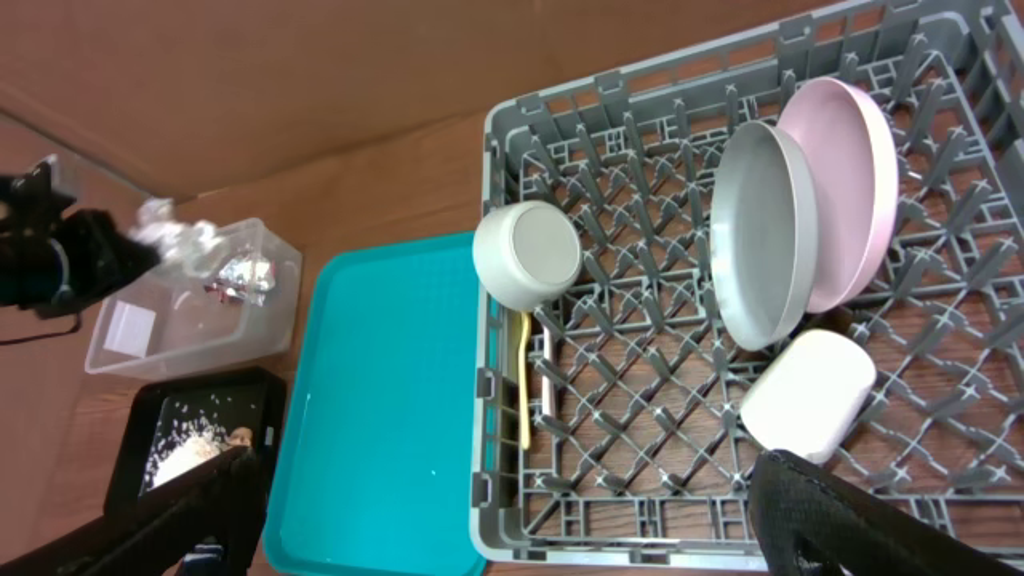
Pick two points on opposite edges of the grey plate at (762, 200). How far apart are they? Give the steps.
Physical size ~ 17.2 cm
Edge pixels: (764, 124), (764, 344)
Size in pixels = 344 - 124 = 220 px
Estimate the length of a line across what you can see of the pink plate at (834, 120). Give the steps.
Physical size ~ 16.1 cm
Edge pixels: (826, 78), (861, 290)
Size in pixels = sqrt((861 - 826)**2 + (290 - 78)**2) = 215 px
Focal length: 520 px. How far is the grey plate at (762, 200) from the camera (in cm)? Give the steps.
Distance = focal length * physical size / size in pixels = 520 * 17.2 / 220 = 40.7 cm
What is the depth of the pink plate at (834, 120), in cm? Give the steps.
Distance = focal length * physical size / size in pixels = 520 * 16.1 / 215 = 38.9 cm
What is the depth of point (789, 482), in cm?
8.2
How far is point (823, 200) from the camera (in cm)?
42.1
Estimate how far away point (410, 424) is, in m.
0.616
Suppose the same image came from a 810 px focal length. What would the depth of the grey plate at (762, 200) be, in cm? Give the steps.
Distance = focal length * physical size / size in pixels = 810 * 17.2 / 220 = 63.3 cm
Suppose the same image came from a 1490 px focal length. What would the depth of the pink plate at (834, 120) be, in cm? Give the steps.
Distance = focal length * physical size / size in pixels = 1490 * 16.1 / 215 = 111.6 cm
